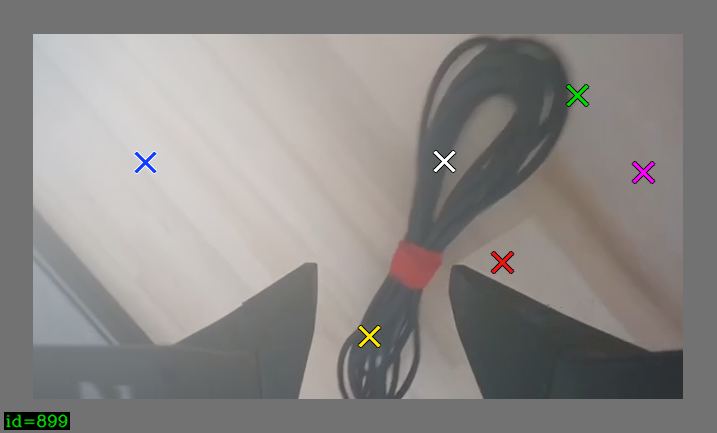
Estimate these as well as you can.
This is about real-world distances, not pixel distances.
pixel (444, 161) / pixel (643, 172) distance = 7.3 centimetres.
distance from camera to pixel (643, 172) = 12.7 centimetres.
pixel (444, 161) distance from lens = 14.7 centimetres.
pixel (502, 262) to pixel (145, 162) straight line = 22.1 centimetres.
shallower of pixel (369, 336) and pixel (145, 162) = Pixel (369, 336).
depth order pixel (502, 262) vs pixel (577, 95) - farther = Pixel (502, 262).
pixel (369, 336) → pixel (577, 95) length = 13.8 centimetres.
